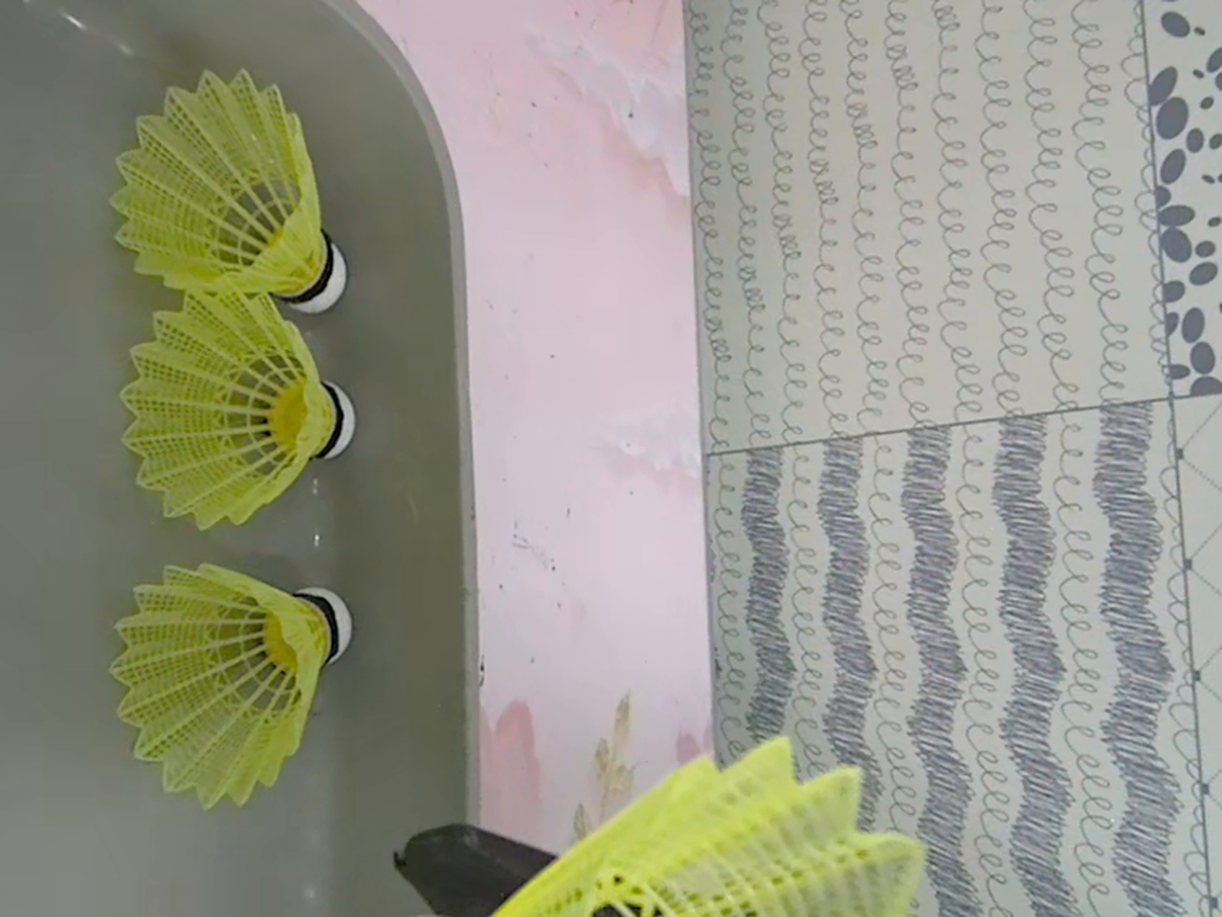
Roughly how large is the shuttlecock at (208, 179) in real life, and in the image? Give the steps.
True size ≈ 6.4 cm
Edges: (180, 88), (243, 291)
Size in pixels = √((243 − 180)² + (291 − 88)²) = 213 px
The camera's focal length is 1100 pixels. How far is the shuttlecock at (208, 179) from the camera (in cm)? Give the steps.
Distance = focal length × true size ÷ size in pixels = 1100 × 6.4 ÷ 213 = 33.1 cm
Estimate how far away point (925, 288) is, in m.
0.700
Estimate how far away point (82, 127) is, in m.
0.322
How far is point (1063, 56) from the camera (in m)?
0.661
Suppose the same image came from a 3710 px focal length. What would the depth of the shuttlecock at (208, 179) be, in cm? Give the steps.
Distance = focal length × true size ÷ size in pixels = 3710 × 6.4 ÷ 213 = 111.5 cm
